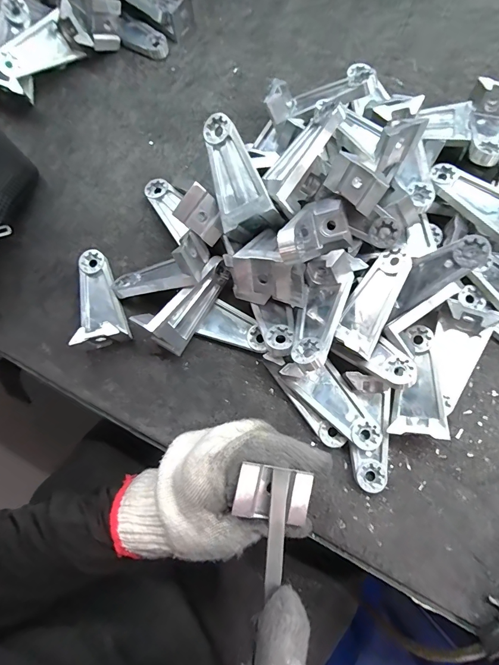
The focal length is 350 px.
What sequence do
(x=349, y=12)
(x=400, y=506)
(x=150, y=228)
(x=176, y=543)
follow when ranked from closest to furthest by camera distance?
1. (x=176, y=543)
2. (x=400, y=506)
3. (x=150, y=228)
4. (x=349, y=12)

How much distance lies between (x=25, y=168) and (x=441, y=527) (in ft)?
1.627

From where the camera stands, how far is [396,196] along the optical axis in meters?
0.291

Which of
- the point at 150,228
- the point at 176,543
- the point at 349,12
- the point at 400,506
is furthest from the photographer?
the point at 349,12

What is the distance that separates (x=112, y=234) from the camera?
353 mm

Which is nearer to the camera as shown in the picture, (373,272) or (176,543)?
(176,543)

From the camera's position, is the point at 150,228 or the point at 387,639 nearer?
the point at 150,228

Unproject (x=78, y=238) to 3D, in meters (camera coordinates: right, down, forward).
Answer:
(-0.172, -0.094, 0.350)

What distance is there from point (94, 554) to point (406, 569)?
0.785ft

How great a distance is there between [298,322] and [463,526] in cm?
21.3

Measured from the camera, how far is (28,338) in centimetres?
33.2

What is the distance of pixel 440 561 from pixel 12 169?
0.507 meters

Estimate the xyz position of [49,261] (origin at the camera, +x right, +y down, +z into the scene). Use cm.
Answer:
(-19.9, -7.1, 34.7)

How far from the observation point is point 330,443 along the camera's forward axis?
0.293 metres

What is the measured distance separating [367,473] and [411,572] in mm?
81

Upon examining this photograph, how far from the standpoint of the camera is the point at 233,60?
15.47 inches

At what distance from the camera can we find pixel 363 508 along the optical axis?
28.9cm

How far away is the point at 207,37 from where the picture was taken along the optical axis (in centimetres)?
40.2

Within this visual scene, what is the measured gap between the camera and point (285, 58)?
391mm

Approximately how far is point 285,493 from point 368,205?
21.5 cm

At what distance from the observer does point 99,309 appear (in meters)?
0.328

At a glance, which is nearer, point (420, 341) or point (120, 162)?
point (420, 341)

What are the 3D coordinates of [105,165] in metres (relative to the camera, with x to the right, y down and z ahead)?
(-0.154, -0.178, 0.372)
